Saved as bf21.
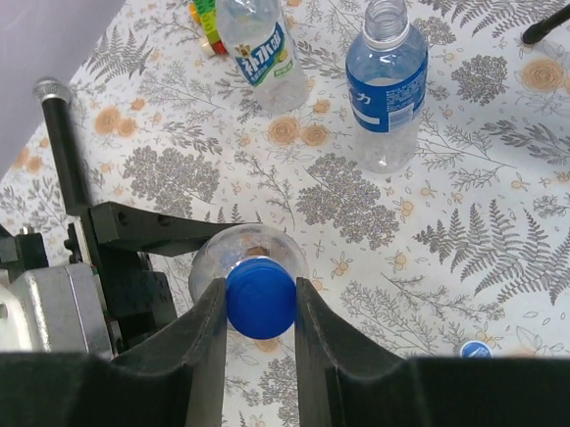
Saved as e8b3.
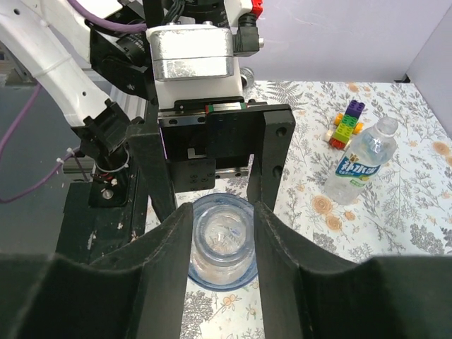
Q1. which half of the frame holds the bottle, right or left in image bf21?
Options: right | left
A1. right

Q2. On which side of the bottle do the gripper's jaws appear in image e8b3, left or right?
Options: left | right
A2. left

